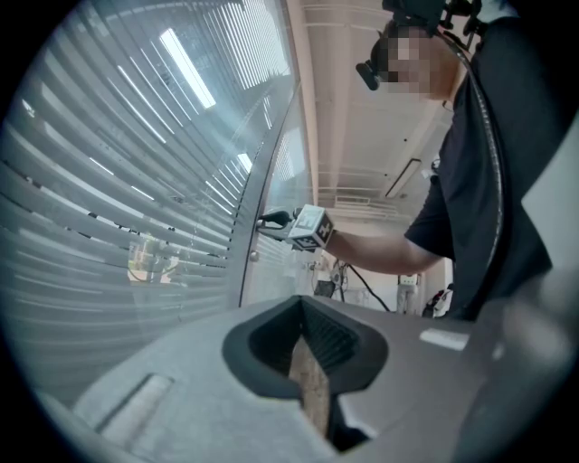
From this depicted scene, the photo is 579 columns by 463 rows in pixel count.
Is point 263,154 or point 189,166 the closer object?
point 189,166

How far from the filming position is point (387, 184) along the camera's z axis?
2.936 metres

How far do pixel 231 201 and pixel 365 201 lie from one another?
3682 mm

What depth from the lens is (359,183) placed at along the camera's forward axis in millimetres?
3189

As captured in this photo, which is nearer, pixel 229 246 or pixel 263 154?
pixel 229 246

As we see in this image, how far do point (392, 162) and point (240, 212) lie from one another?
133.61 inches

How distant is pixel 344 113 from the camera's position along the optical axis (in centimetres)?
179.9

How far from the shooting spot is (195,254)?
0.767 ft

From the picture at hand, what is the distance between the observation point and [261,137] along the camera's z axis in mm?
435

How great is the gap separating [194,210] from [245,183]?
18.8 cm

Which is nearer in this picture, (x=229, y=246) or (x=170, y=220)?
(x=170, y=220)

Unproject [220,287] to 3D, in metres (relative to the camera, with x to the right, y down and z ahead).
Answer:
(-0.177, 0.143, 0.299)

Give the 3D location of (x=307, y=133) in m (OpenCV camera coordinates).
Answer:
(0.148, -0.954, 1.188)

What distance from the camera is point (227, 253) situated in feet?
1.072

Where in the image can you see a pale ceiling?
[362,108]

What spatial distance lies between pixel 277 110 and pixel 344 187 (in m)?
3.307

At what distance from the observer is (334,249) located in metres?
0.340

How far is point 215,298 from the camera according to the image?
0.921 feet
